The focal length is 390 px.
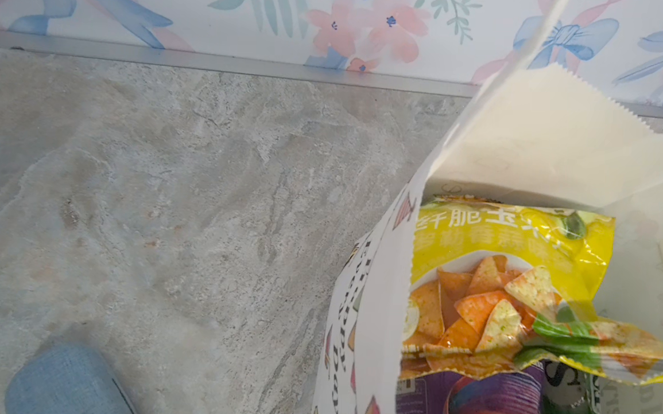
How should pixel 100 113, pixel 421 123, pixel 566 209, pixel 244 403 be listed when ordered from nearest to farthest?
1. pixel 566 209
2. pixel 244 403
3. pixel 100 113
4. pixel 421 123

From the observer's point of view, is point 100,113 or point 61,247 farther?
point 100,113

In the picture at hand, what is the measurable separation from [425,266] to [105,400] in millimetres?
250

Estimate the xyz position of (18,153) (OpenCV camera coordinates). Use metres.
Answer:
(-0.276, -0.042, 0.407)

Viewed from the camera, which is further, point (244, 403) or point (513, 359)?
point (244, 403)

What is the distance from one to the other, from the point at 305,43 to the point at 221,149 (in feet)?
0.553

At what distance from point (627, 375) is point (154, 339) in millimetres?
341

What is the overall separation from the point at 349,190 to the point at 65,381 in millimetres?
275

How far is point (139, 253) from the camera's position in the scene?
1.227 feet

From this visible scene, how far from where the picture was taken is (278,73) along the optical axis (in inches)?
19.03

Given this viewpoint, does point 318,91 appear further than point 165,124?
Yes

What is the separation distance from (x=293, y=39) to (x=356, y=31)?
7.6 cm

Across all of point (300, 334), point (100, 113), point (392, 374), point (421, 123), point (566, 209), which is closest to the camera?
point (392, 374)

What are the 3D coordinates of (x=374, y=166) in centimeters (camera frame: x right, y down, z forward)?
(5.2, -4.1, 43.9)

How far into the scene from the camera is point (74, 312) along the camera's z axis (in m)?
0.348

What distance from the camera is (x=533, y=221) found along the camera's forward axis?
0.616ft

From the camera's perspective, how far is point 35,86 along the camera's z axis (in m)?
0.440

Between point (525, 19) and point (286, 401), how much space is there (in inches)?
19.27

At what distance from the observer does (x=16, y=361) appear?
0.330m

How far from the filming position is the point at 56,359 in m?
0.304

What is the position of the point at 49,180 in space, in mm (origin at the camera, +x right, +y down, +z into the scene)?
(-247, -20, 398)

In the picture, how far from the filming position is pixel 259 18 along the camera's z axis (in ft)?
1.550

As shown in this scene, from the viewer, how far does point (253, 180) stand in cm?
41.7
